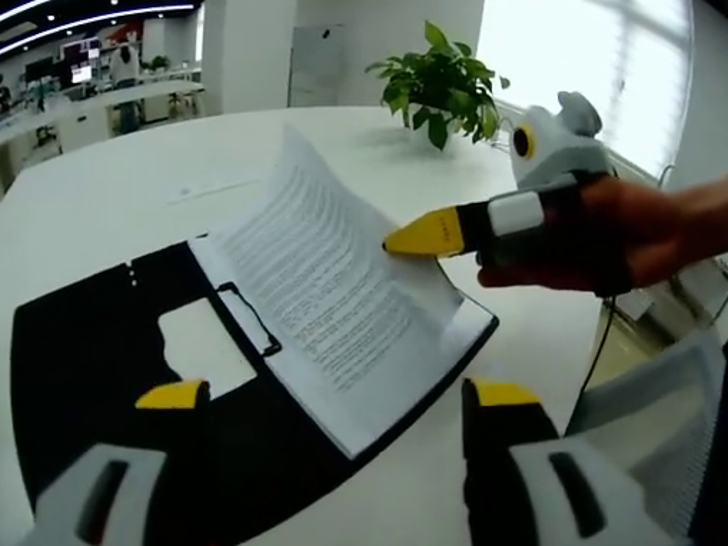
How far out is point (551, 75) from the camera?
1.57m

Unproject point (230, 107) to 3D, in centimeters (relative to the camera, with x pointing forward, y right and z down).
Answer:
(228.6, -121.6, -152.0)

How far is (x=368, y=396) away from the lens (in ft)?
0.72

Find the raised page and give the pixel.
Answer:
(321,275)

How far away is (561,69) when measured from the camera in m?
1.49

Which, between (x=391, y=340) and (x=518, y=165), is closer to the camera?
(x=518, y=165)

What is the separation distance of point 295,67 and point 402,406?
3.77m

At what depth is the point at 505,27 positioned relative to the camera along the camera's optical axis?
5.174 feet

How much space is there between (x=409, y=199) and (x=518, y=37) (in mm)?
2265

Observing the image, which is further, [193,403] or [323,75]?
[323,75]

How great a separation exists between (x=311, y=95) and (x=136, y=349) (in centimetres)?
353.3

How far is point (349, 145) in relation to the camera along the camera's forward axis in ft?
2.40

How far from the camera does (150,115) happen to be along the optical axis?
10.799 feet

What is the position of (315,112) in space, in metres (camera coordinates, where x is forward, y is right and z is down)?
(1.039, -0.181, -0.622)

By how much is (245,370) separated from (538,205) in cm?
23.8

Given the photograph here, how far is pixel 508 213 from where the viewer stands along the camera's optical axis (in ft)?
0.51

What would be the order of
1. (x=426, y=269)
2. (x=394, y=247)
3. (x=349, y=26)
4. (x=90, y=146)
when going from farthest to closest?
(x=349, y=26), (x=90, y=146), (x=426, y=269), (x=394, y=247)

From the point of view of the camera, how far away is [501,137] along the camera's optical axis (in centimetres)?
135.0
